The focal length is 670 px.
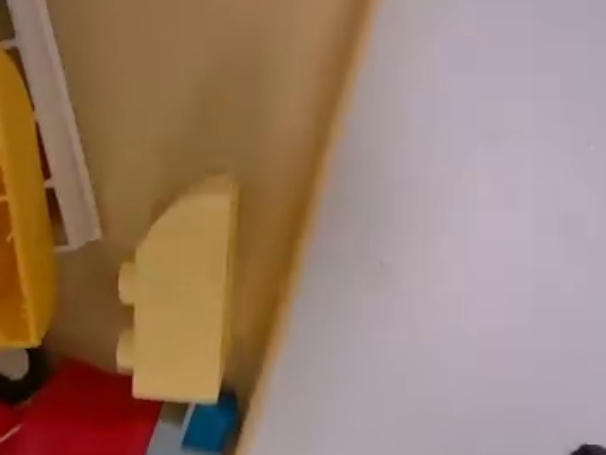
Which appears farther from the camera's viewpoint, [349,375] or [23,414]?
[349,375]

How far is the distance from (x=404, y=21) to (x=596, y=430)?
0.13 m

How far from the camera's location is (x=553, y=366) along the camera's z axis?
189 mm

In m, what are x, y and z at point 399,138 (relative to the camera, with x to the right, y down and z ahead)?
(0.024, -0.023, 0.174)

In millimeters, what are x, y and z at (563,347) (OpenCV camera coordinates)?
(72, 33, 188)

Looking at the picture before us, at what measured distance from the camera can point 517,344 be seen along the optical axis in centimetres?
18.7

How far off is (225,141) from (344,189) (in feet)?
0.11

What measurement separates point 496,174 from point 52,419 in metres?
0.13

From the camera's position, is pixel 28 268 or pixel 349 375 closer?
pixel 28 268

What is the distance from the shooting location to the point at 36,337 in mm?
145

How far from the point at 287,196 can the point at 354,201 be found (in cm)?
1.8

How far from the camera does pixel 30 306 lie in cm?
14.4

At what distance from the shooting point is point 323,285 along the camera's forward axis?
0.18m

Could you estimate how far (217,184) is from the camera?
0.494 feet

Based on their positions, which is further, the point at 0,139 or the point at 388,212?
the point at 388,212

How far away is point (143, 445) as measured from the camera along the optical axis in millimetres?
171

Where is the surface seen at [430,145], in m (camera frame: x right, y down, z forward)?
(0.032, -0.021, 0.174)

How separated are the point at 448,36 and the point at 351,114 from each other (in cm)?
3.0

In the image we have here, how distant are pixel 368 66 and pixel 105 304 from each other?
0.09 meters

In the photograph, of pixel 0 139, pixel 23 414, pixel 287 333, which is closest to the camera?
pixel 0 139

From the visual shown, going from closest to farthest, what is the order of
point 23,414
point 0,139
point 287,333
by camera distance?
1. point 0,139
2. point 23,414
3. point 287,333

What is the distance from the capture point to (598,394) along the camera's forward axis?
0.19m

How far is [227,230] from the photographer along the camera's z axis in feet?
0.48
